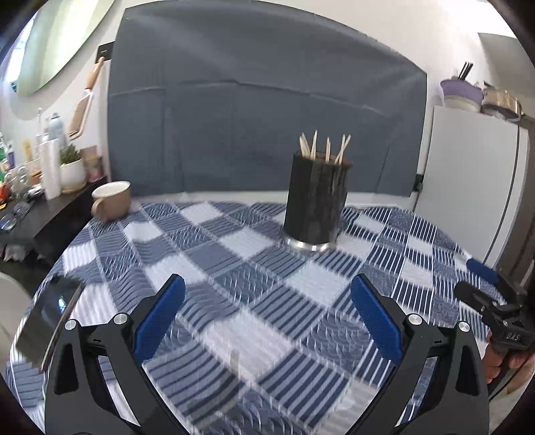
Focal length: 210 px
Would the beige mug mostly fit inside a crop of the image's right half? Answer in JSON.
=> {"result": "no"}
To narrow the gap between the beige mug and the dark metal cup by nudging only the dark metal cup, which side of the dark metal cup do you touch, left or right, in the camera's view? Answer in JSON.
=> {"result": "right"}
